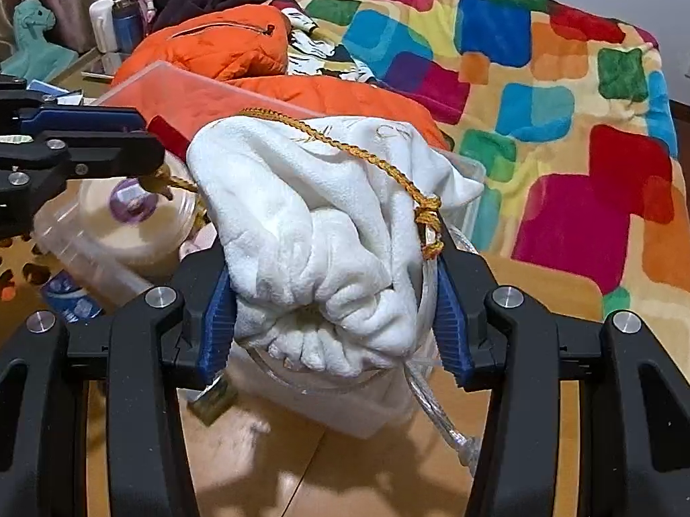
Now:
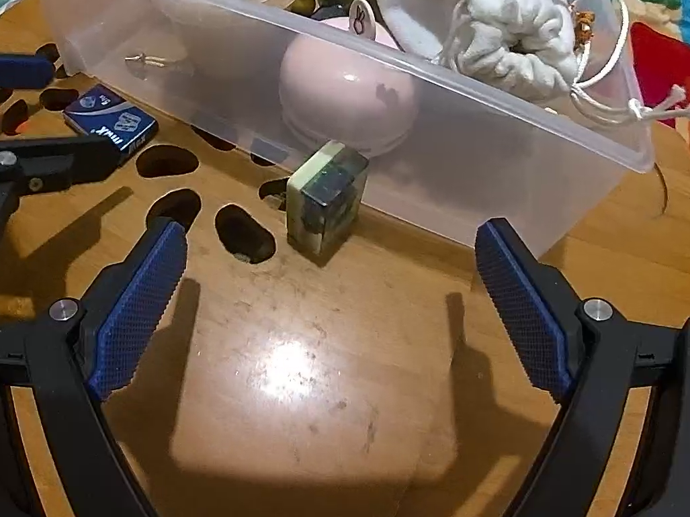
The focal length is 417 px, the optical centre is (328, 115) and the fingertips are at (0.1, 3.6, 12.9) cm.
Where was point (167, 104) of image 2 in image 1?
[111, 291]
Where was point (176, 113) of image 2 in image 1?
[116, 301]
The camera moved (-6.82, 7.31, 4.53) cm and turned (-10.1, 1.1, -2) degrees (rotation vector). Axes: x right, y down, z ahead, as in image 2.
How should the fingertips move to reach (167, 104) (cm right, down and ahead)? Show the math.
In image 1: (111, 291)
Lens distortion: too large to triangulate
Estimated depth ≈ 17.8 cm
Right of the camera ≈ -7.3 cm
Down from the camera ≈ -0.5 cm
Offset = (right, down, depth) - fingertips = (-7.3, -0.5, 17.8) - (0.1, 3.6, 12.9) = (-7.4, -4.1, 4.9) cm
Between the fingers? no
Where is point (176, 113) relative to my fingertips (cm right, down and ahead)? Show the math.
In image 1: (116, 301)
Lens distortion: too large to triangulate
Estimated depth ≈ 18.0 cm
Right of the camera ≈ -6.9 cm
Down from the camera ≈ -0.1 cm
Offset = (right, down, depth) - fingertips = (-6.9, -0.1, 18.0) - (0.1, 3.6, 12.9) = (-7.0, -3.7, 5.1) cm
Between the fingers? no
